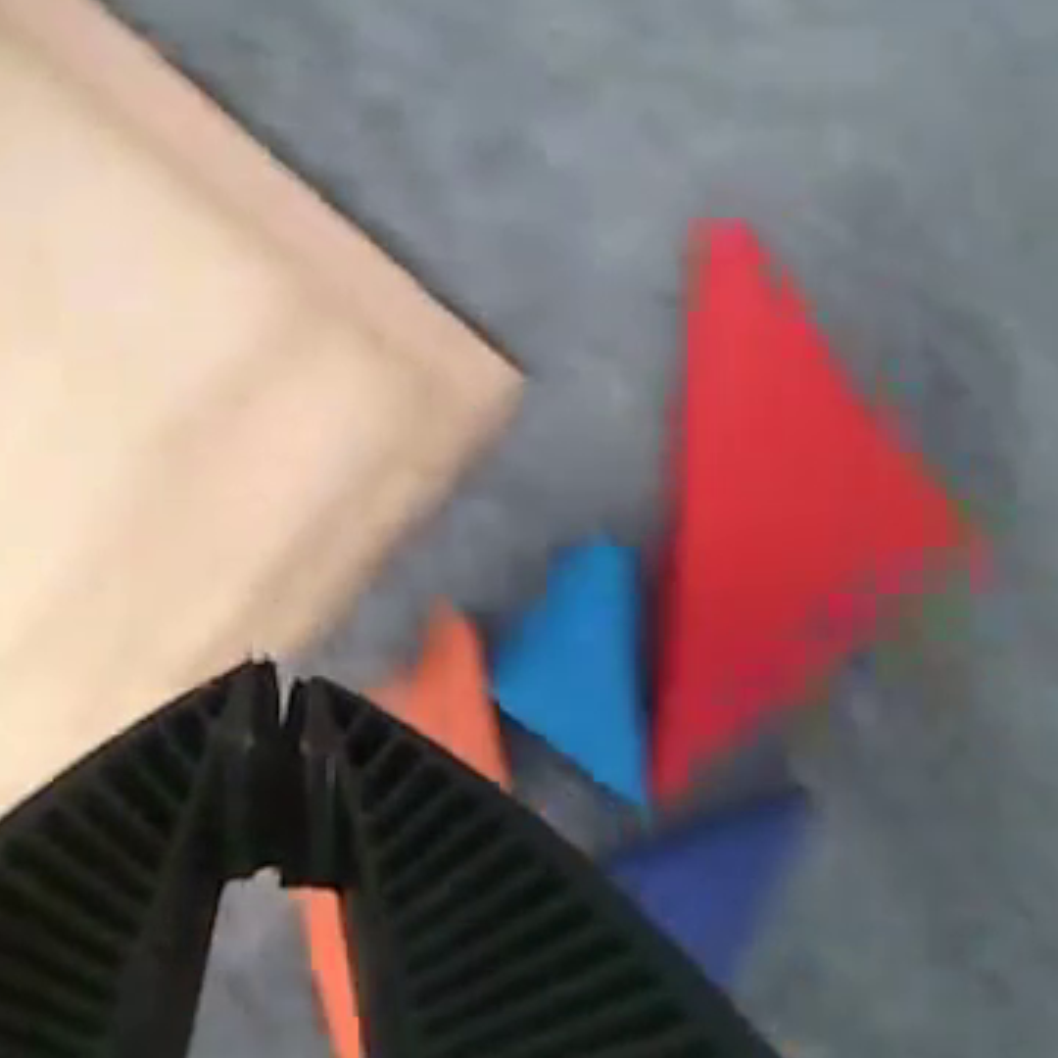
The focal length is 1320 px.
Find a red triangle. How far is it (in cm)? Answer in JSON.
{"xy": [812, 515], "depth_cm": 21.8}
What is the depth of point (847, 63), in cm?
22.4
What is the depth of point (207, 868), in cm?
10.9
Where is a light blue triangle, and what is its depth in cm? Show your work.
Location: (565, 677)
Opposite edges: (492, 676), (638, 670)
Size in pixels = sqrt((638 - 492)^2 + (676 - 670)^2) = 146 px
Real size ≈ 2.4 cm
Depth = focal length * real size / size in pixels = 1320 * 2.4 / 146 = 21.7 cm
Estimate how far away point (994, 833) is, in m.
0.24
